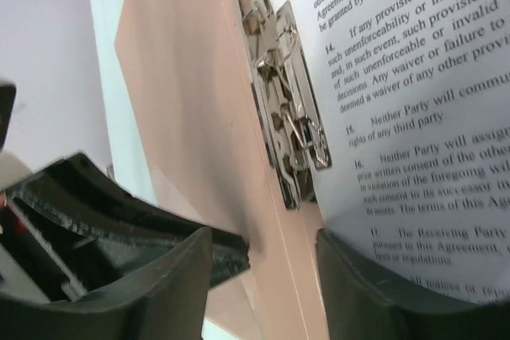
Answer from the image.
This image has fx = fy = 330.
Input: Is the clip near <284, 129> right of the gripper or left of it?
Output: Right, I think.
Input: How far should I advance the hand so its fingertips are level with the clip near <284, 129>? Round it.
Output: 4 centimetres more.
